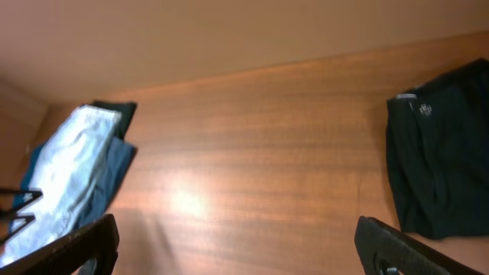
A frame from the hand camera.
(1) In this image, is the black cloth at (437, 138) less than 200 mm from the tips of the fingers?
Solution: No.
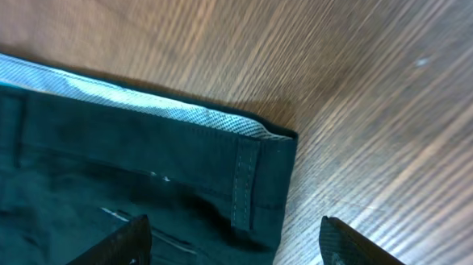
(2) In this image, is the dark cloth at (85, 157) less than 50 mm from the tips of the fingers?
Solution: No.
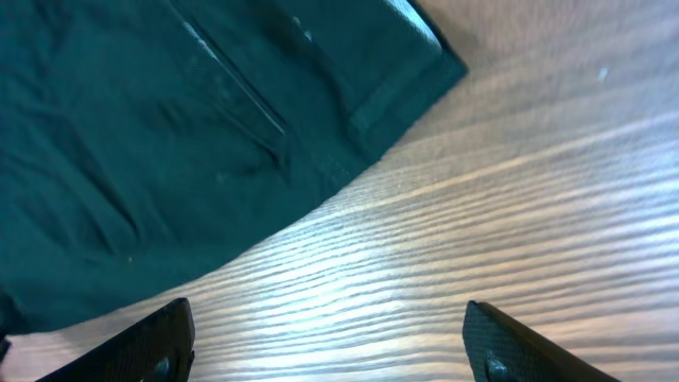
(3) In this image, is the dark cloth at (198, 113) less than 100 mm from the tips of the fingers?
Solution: No.
